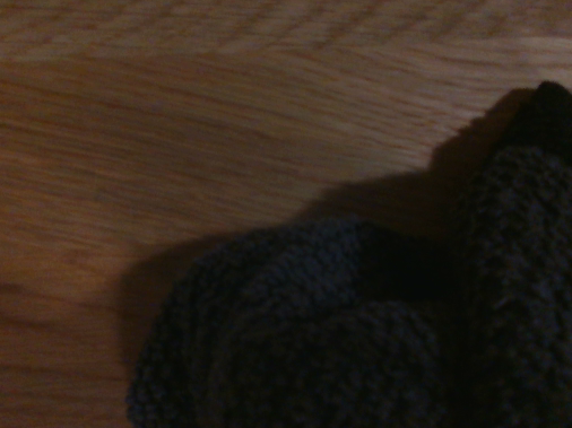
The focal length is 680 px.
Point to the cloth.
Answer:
(418,357)

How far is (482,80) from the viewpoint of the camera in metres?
0.193

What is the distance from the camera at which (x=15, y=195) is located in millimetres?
176

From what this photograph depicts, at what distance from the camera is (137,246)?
0.177 metres

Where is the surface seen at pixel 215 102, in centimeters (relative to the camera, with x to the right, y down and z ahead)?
(-1.9, -3.0, 18.4)

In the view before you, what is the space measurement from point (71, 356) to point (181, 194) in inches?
1.94

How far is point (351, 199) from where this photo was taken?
0.604 feet

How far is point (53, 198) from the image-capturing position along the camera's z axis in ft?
0.580

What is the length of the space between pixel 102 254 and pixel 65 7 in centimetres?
6.8

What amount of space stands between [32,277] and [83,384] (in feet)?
0.098

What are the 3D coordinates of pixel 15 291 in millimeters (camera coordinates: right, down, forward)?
(-68, 20, 173)

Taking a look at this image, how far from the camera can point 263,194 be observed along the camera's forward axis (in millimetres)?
182

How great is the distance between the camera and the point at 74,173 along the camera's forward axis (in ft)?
0.584

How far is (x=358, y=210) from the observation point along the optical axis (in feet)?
0.603
